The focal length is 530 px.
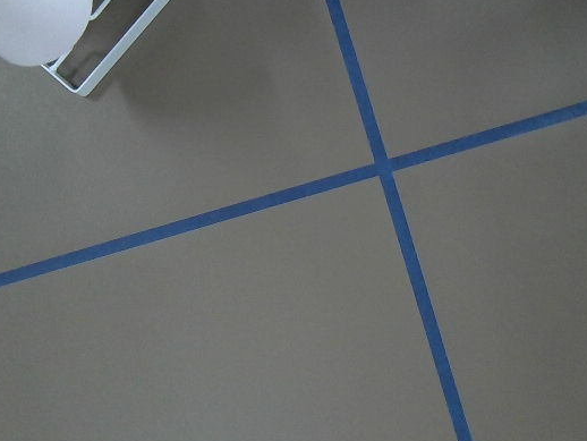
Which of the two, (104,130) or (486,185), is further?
(104,130)

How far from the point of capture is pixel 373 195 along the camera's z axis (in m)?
0.396

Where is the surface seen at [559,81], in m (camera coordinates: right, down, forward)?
(0.196, -0.103, 0.379)

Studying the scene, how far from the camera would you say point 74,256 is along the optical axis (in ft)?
1.392

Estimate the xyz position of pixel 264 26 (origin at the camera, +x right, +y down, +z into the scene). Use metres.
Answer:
(-0.022, -0.150, 0.405)

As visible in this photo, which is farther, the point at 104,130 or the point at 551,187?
the point at 104,130

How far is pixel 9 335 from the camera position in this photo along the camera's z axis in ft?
1.413

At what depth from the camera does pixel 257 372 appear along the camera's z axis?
1.336 ft

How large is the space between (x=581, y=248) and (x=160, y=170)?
1.058ft

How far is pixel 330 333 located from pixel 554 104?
0.238 metres

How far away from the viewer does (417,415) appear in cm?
39.3

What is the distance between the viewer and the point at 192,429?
1.357 feet

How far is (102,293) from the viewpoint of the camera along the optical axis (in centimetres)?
42.1

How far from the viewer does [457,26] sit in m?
0.387

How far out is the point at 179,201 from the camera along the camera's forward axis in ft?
1.357

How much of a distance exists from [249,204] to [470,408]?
0.224m

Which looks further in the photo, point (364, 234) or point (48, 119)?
point (48, 119)

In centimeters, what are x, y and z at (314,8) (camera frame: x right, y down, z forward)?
(1.6, -16.3, 40.0)

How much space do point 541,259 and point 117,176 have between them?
1.078ft

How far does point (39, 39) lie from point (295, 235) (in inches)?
8.36

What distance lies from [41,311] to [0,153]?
131 millimetres
